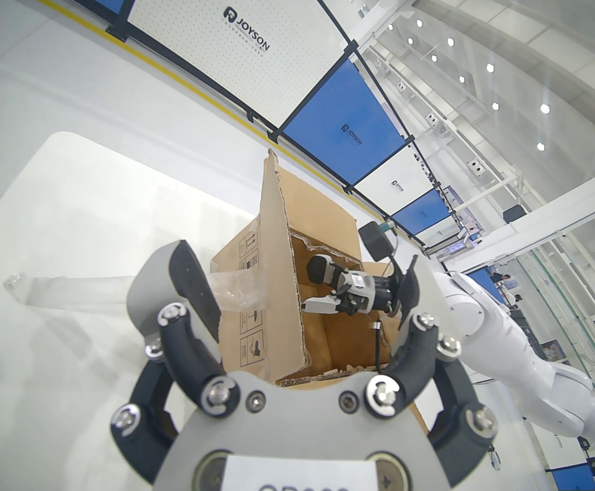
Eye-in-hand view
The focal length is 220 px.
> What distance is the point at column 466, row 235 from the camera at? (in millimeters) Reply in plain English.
From where the picture was taken, the point at column 466, row 235 is about 5192 mm away.
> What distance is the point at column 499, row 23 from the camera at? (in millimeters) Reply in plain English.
From where the picture was taken, the point at column 499, row 23 is about 4057 mm away.
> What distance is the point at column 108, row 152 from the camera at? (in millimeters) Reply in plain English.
From where the picture was taken, the point at column 108, row 152 is about 376 mm away.
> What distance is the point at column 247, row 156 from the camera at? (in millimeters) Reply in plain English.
From where the picture was taken, the point at column 247, row 156 is about 1902 mm away.
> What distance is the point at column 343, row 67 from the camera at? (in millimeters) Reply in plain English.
From where the picture was taken, the point at column 343, row 67 is about 1998 mm away.
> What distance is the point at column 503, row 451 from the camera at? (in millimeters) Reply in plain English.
From where the picture was taken, the point at column 503, row 451 is about 2616 mm away.
